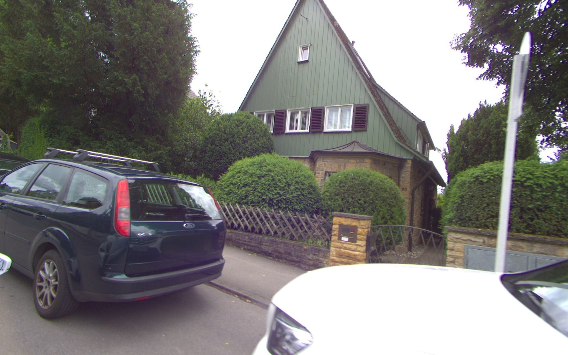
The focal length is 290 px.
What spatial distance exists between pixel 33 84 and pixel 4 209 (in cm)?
805

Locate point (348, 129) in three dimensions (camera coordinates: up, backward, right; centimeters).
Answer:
(215, -1168, 255)

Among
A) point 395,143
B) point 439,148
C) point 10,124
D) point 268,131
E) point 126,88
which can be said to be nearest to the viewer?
point 126,88

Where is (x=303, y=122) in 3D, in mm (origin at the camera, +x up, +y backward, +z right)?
(2694, -12976, 830)

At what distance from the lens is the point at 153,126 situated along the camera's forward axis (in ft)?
38.4

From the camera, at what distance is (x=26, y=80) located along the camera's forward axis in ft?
28.9

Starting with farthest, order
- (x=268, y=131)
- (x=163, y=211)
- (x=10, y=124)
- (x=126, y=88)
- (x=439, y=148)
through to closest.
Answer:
(x=10, y=124)
(x=439, y=148)
(x=268, y=131)
(x=126, y=88)
(x=163, y=211)

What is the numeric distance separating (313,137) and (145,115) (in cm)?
673

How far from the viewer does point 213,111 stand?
14.5 meters

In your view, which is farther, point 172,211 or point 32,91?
point 32,91

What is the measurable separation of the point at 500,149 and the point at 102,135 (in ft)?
51.5

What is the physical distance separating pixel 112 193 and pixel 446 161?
628 inches

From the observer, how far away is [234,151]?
10880 millimetres

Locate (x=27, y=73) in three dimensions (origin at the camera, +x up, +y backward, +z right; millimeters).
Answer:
(3133, -8496, -7520)

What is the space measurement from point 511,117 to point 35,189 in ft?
17.0

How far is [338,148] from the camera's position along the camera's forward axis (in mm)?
10986

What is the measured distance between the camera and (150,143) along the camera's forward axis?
1090cm

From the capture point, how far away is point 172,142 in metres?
11.7

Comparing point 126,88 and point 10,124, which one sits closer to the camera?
point 126,88

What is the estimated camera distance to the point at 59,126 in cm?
1188

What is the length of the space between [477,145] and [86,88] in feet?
54.0

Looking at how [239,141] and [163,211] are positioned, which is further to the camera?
[239,141]

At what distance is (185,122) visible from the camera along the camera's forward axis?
13.6 m
